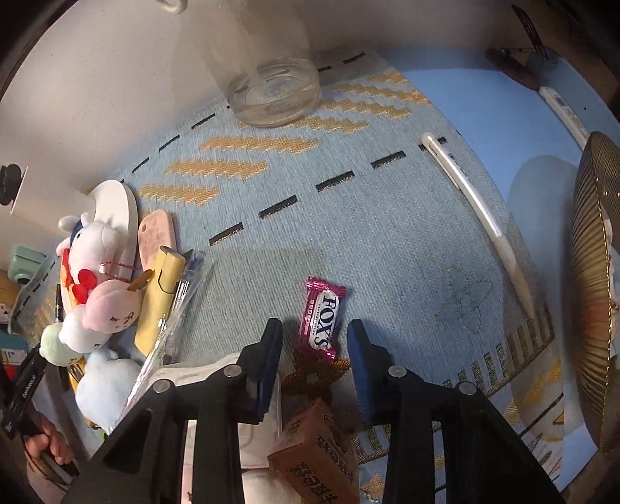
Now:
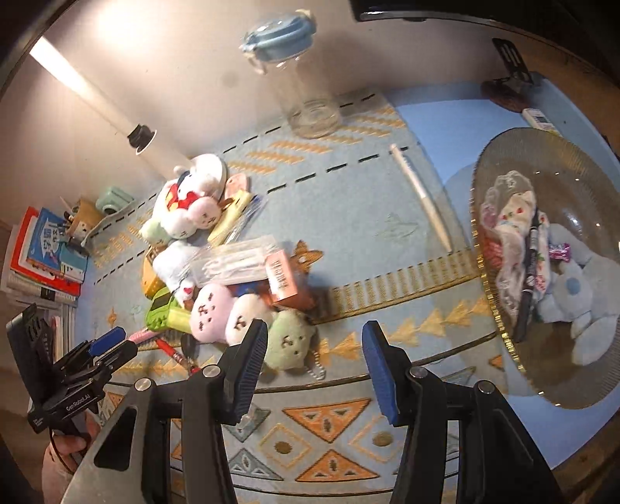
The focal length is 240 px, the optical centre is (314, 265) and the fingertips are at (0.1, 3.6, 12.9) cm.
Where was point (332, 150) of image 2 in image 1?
[318, 145]
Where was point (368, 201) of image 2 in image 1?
[410, 246]
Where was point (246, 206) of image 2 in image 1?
[179, 280]
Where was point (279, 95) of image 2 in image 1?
[213, 59]
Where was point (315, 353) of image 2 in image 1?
[365, 491]
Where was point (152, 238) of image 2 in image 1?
[55, 358]
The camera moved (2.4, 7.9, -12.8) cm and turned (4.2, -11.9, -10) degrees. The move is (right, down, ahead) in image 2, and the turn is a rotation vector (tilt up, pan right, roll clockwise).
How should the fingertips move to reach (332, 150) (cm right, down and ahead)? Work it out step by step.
In image 1: (318, 145)
Lens distortion: small
Without the rotation = (318, 145) rotated by (-4.2, 11.9, 10) degrees = (387, 169)
Disparity in x = 387 - 332 = 55 px
Pixels from centre = 387 - 314 = 73 px
Depth = (focal length × move right - pixels from centre × move ahead) / disparity = (240 × 2.4 - 73 × (-12.8)) / 55 = (576 - (-934.4)) / 55 = 1510.4 / 55 = 27.5 cm
Right of the camera ≈ 2.3 cm
Down from the camera ≈ -14.3 cm
From the fingertips = (right, down, depth) - fingertips = (2.3, -14.3, 27.5) - (0.1, 3.6, 12.9) = (2.2, -17.9, 14.6) cm
Would closing now pinch that exact spot? no
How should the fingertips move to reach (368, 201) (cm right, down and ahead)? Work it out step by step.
In image 1: (410, 246)
Lens distortion: small
Without the rotation = (410, 246) rotated by (-4.2, 11.9, 10) degrees = (474, 286)
Disparity in x = 474 - 368 = 106 px
Pixels from centre = 474 - 314 = 160 px
Depth = (focal length × move right - pixels from centre × move ahead) / disparity = (240 × 2.4 - 160 × (-12.8)) / 106 = (576 - (-2048)) / 106 = 2624 / 106 = 24.8 cm
Right of the camera ≈ 5.8 cm
Down from the camera ≈ -6.9 cm
From the fingertips = (right, down, depth) - fingertips = (5.8, -6.9, 24.8) - (0.1, 3.6, 12.9) = (5.7, -10.5, 11.9) cm
Would closing now pinch that exact spot? no
